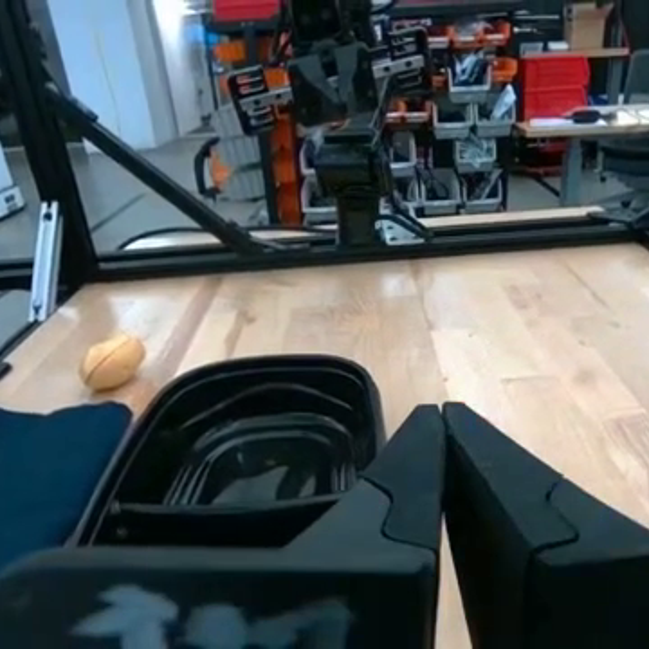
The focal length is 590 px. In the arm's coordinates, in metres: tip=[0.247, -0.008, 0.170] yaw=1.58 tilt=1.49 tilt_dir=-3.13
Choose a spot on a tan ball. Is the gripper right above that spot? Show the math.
Tan ball: pixel (112, 361)
Going straight down, the gripper lands: below the image
Gap right in the image: about -0.245 m
Gap up in the image: about 0.335 m
Image right, in the arm's axes = (cos(yaw), sin(yaw)) = (cos(1.58), sin(1.58)) = (-0.009, 1.000)
Image up, in the arm's axes = (-sin(yaw), cos(yaw)) = (-1.000, -0.009)
Move = gap right * image right + gap up * image up = -0.245 * (-0.009, 1.000) + 0.335 * (-1.000, -0.009) = (-0.333, -0.248) m
Target = tip + move = (0.247, -0.008) + (-0.333, -0.248) = (-0.086, -0.256) m
Length of the move = sqrt((-0.333)^2 + (-0.248)^2) = 0.415 m
Lined up (within 0.02 m)? 0.415 >= 0.02, so no
